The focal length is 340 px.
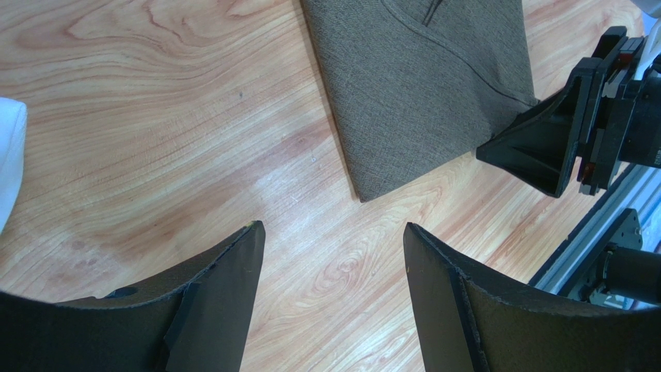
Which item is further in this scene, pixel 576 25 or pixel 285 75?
pixel 576 25

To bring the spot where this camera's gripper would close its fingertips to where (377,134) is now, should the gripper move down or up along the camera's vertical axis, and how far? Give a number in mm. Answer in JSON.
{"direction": "up", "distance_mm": 61}

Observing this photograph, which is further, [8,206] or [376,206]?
[376,206]

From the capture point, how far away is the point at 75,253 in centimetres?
17.6

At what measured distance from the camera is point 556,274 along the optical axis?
408mm

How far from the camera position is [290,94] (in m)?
0.227

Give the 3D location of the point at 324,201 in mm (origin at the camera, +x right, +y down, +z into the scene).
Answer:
(-8, 9, 245)

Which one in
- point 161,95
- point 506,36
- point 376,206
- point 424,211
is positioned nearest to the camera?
point 161,95

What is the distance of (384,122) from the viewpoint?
10.10 inches

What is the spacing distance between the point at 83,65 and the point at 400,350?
0.303 metres

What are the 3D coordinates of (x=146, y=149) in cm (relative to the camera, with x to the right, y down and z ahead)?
(-10.7, -2.2, 18.9)

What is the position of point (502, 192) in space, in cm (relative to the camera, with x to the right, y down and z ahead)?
(17.2, 0.3, 34.4)

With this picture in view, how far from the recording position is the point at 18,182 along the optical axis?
16.0 centimetres

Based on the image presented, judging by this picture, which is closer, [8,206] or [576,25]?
[8,206]

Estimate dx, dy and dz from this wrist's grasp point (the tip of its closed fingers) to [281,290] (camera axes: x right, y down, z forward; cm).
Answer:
(-3.7, 5.2, 8.5)

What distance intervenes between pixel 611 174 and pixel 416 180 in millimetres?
133

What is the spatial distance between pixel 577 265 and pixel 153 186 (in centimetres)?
48.3

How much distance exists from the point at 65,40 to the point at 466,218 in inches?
12.62

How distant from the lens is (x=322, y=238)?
24.7 centimetres

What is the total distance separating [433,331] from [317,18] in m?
0.211

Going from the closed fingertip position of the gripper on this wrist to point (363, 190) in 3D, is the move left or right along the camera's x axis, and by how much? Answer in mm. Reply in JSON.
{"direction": "right", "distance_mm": 22}

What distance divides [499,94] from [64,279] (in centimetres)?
35.3

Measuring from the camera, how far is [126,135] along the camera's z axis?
18.4 cm

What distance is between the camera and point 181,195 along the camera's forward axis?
198 mm

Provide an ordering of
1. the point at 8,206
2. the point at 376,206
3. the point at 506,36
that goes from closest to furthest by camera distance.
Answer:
the point at 8,206 → the point at 376,206 → the point at 506,36

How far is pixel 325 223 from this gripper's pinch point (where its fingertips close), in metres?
0.098

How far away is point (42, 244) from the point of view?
17.0 centimetres
